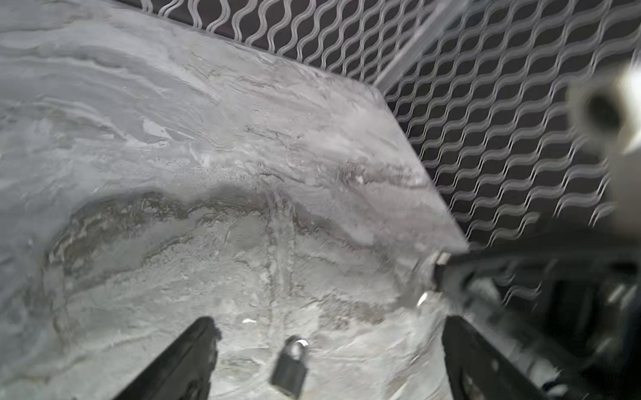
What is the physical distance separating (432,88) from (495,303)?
2.541 feet

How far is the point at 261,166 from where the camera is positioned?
427 millimetres

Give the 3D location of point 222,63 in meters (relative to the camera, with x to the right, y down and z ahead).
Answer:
(-0.174, -0.228, 0.483)

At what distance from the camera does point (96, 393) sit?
0.23 meters

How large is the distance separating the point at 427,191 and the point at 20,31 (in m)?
0.74

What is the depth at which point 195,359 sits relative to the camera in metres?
0.09

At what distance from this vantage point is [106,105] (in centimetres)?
33.3

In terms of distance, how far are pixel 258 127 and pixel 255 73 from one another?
0.13 meters

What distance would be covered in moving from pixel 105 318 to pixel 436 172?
0.77 metres

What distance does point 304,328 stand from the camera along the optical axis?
0.35 meters

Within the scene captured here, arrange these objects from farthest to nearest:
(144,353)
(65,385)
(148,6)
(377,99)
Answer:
1. (377,99)
2. (148,6)
3. (144,353)
4. (65,385)

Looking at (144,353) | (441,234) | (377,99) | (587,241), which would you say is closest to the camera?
(587,241)

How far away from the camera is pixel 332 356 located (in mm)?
355

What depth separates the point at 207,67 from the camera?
0.46m

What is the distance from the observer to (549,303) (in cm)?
14.1

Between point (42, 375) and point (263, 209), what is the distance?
23.5 cm

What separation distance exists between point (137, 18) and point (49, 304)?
38.9 centimetres

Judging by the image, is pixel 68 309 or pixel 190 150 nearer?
pixel 68 309

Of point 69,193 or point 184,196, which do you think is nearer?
point 69,193

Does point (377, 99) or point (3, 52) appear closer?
point (3, 52)

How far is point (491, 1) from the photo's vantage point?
64.2cm

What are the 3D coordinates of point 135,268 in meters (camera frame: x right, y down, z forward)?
(-0.176, 0.059, 0.280)

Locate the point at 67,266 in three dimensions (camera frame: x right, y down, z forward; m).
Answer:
(-0.215, 0.051, 0.253)
